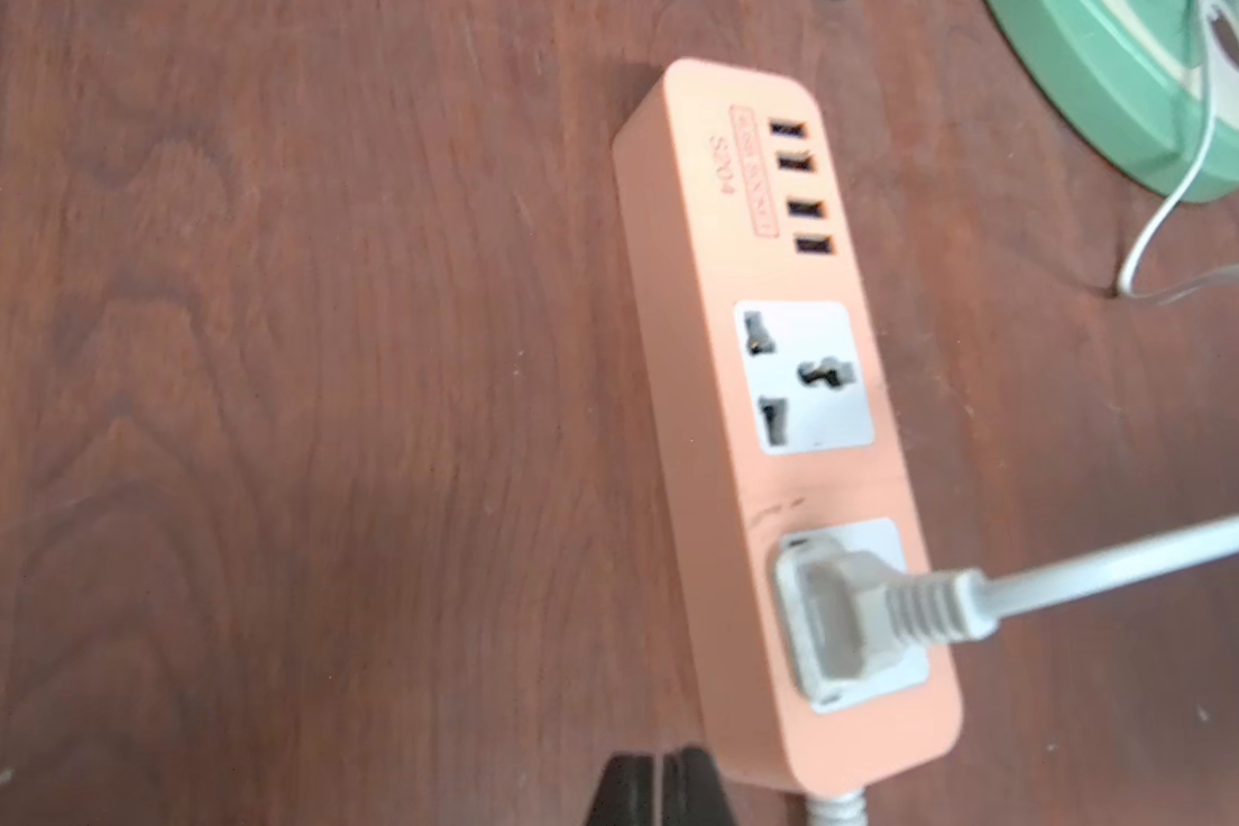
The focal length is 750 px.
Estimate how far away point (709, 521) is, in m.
0.162
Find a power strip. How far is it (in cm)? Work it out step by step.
Position in the image: (782, 458)
Opposite edges: (725, 66), (846, 791)
Span in the image = √((846 − 725)² + (791 − 66)²) = 735 px
Real span ≈ 15.2 cm
Distance = focal length × real span ÷ span in the image = 750 × 15.2 ÷ 735 = 15.5 cm
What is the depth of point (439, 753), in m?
0.140
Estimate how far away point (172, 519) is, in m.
0.131
